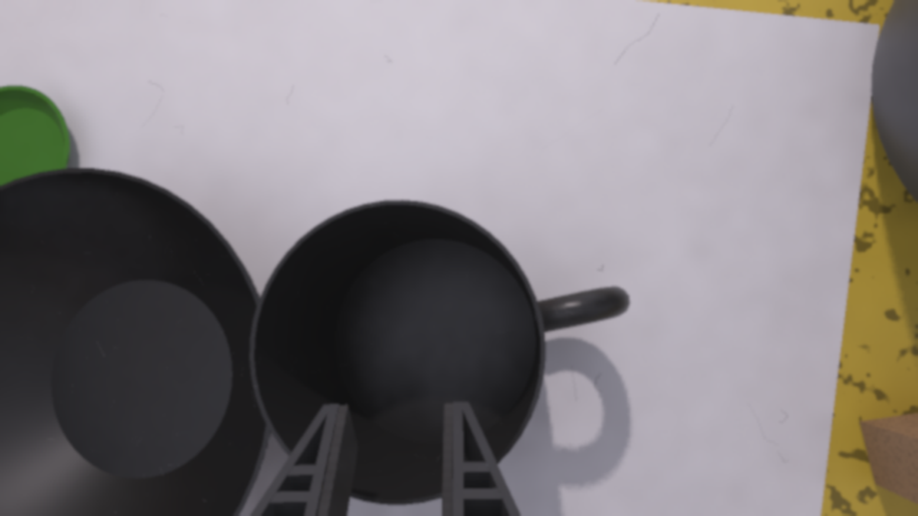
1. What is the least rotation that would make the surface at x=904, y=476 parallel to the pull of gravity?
0 degrees
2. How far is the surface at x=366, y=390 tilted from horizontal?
0 degrees
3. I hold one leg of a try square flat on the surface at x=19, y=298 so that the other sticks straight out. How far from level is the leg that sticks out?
46 degrees
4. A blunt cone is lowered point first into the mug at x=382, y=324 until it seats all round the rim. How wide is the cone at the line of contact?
3.3in
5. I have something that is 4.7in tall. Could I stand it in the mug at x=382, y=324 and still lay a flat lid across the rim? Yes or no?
No
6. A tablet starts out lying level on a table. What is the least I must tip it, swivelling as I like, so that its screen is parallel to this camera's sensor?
9 degrees
